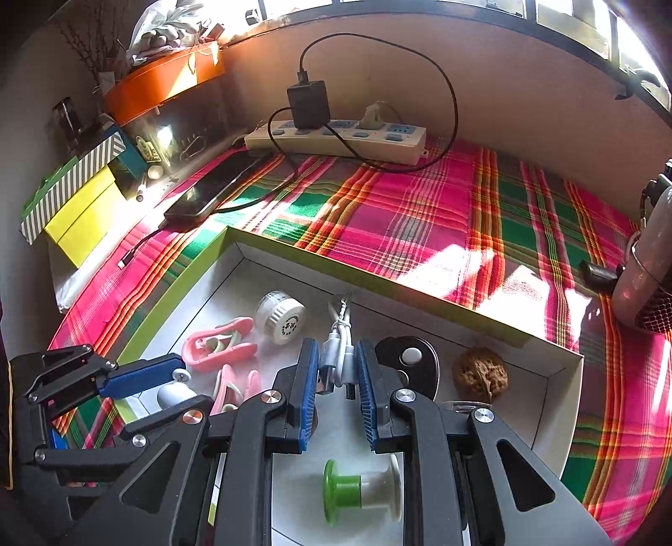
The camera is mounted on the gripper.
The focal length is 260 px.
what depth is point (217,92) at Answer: roughly 359 mm
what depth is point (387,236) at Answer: roughly 194 mm
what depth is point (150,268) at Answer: roughly 216 mm
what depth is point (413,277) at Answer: roughly 169 mm
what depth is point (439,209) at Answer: roughly 209 mm
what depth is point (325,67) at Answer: roughly 301 mm
